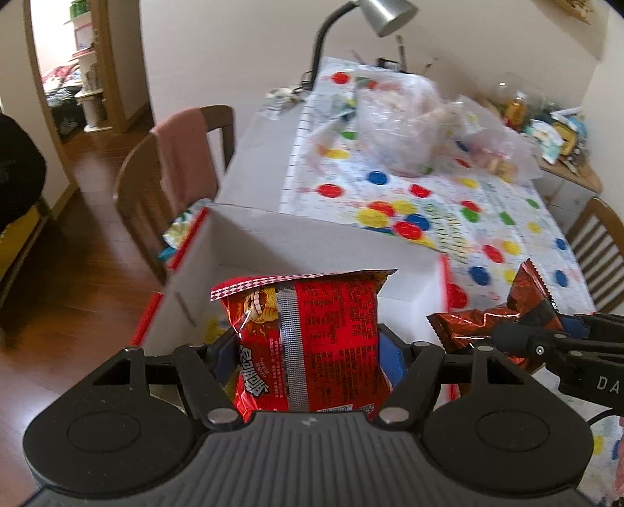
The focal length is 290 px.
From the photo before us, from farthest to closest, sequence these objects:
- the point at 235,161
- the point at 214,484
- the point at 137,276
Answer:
the point at 137,276 > the point at 235,161 > the point at 214,484

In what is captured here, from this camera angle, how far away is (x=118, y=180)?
473 mm

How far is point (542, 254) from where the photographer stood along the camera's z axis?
0.483 metres

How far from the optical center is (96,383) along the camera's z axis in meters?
0.064

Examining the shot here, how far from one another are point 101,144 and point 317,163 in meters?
2.456

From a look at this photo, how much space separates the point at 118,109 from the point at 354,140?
2.444 m

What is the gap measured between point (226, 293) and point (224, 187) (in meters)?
0.419

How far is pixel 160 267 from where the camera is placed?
662 mm

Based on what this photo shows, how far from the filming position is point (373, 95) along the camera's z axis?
0.511 m

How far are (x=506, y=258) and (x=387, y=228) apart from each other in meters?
0.247

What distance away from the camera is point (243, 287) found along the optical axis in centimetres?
13.2

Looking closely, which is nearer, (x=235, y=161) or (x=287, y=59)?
(x=235, y=161)

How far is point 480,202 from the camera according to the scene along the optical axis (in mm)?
554

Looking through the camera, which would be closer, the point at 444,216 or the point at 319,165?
the point at 444,216

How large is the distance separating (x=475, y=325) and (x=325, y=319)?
10.5 centimetres

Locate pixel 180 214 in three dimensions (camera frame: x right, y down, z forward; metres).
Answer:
(-0.345, -0.122, 0.725)

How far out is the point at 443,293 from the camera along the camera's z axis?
28.0 centimetres

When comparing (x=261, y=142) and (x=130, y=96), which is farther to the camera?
(x=130, y=96)

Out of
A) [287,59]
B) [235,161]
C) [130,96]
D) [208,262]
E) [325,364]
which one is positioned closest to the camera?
[325,364]

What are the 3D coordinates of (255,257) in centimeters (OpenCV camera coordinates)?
(-6.8, -0.3, 37.0)

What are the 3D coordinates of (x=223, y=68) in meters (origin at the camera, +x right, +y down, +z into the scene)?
(-0.296, -0.664, 0.822)

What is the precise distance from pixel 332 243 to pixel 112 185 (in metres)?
1.935

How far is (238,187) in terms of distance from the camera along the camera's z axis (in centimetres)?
50.9
